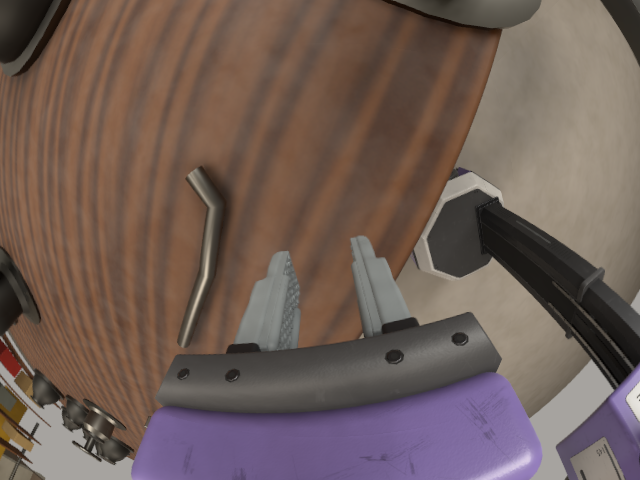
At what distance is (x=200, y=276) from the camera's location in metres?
0.286

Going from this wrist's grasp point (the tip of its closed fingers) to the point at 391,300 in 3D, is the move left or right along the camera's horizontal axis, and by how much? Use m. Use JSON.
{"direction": "right", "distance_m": 0.024}

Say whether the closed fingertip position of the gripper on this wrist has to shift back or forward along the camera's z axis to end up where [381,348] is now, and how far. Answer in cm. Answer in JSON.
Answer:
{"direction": "back", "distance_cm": 9.4}

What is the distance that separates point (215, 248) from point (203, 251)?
0.015 m

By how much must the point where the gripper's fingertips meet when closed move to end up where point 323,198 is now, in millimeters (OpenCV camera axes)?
(2, -59, 115)

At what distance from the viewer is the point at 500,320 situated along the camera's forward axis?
4.971 ft

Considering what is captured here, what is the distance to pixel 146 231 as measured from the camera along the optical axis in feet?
0.929

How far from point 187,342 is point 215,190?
0.260m

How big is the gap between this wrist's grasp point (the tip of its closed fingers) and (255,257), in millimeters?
167

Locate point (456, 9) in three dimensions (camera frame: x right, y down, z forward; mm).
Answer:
(148, -250, 160)

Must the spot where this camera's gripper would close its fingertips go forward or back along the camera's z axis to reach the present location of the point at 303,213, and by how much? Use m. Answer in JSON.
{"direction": "forward", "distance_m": 0.122}

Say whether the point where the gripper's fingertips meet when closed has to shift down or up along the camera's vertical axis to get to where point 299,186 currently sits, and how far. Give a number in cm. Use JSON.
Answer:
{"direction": "up", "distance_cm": 7.2}

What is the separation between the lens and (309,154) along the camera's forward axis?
0.248m

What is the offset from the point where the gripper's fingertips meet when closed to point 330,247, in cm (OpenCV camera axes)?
(1.0, -0.6, 14.0)

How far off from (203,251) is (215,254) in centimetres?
1.5

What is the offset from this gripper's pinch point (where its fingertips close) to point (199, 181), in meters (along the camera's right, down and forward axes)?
(-0.128, -0.076, 0.084)

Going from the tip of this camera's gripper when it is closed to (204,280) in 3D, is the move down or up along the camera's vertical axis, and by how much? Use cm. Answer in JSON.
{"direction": "down", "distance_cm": 3.6}

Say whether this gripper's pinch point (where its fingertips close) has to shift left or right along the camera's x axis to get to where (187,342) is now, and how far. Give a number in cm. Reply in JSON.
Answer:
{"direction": "left", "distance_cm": 21.7}

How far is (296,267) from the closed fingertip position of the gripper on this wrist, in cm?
15.6

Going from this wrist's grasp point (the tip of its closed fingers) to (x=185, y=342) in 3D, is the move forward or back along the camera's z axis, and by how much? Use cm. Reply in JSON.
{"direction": "forward", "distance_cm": 18.9}
